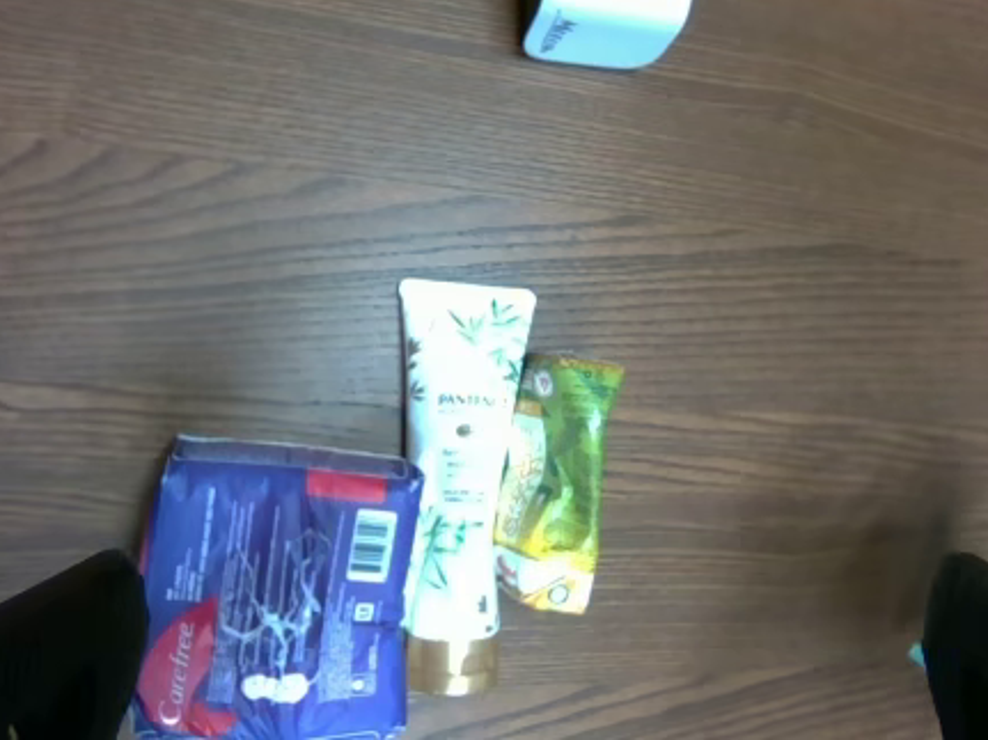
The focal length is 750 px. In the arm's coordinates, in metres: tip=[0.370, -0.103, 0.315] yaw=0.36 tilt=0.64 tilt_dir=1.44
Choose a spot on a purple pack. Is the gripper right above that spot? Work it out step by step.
Purple pack: at (278, 537)
Where the gripper would land: (327, 454)
Error right in the image ≈ -0.022 m
Error up in the image ≈ -0.036 m
Image right, in the arm's axes = (cos(yaw), sin(yaw)) = (cos(0.36), sin(0.36)) = (0.936, 0.352)
Image up, in the arm's axes = (-sin(yaw), cos(yaw)) = (-0.352, 0.936)
Move = error right · image right + error up · image up = -0.022 · (0.936, 0.352) + (-0.036) · (-0.352, 0.936) = (-0.008, -0.041) m
Goal = tip + move = (0.370, -0.103) + (-0.008, -0.041) = (0.362, -0.144) m
Length of the move = √((-0.008)² + (-0.041)²) = 0.042 m
Lined up (within 0.02 m)? 0.042 ≥ 0.02, so no
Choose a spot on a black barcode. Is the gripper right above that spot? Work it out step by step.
Black barcode: at (374, 525)
Where the gripper would land: (327, 454)
Error right in the image ≈ 0.021 m
Error up in the image ≈ -0.032 m
Image right, in the arm's axes = (cos(yaw), sin(yaw)) = (cos(0.36), sin(0.36)) = (0.936, 0.352)
Image up, in the arm's axes = (-sin(yaw), cos(yaw)) = (-0.352, 0.936)
Move = error right · image right + error up · image up = 0.021 · (0.936, 0.352) + (-0.032) · (-0.352, 0.936) = (0.031, -0.023) m
Goal = tip + move = (0.370, -0.103) + (0.031, -0.023) = (0.401, -0.126) m
Length of the move = √(0.031² + (-0.023)²) = 0.039 m
Lined up (within 0.02 m)? 0.039 ≥ 0.02, so no
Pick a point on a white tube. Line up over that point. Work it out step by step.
White tube: at (466, 319)
Where the gripper would land: (327, 454)
Error right in the image ≈ 0.074 m
Error up in the image ≈ 0.072 m
Image right, in the arm's axes = (cos(yaw), sin(yaw)) = (cos(0.36), sin(0.36)) = (0.936, 0.352)
Image up, in the arm's axes = (-sin(yaw), cos(yaw)) = (-0.352, 0.936)
Move = error right · image right + error up · image up = 0.074 · (0.936, 0.352) + 0.072 · (-0.352, 0.936) = (0.044, 0.093) m
Goal = tip + move = (0.370, -0.103) + (0.044, 0.093) = (0.414, -0.010) m
Length of the move = √(0.044² + 0.093²) = 0.103 m
Lined up before the move (within 0.02 m)? 0.103 ≥ 0.02, so no
